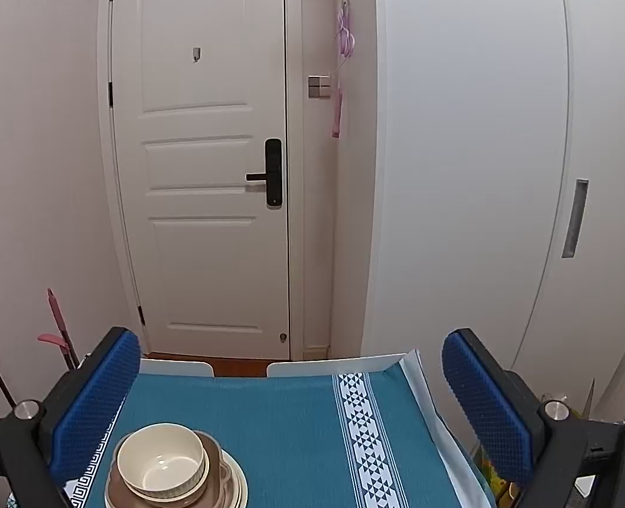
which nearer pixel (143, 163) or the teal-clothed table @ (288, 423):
teal-clothed table @ (288, 423)
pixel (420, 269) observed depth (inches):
32.9
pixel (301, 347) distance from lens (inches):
74.6
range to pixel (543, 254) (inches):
33.1
